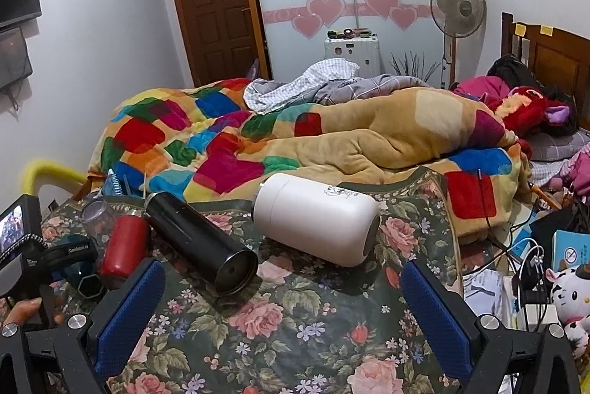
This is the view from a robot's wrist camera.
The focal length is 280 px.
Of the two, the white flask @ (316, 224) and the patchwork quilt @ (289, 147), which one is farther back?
patchwork quilt
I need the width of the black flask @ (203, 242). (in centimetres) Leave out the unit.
5.6
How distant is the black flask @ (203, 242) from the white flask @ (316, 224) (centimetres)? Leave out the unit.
12.8
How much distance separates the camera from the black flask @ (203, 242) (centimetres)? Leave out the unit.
30.4
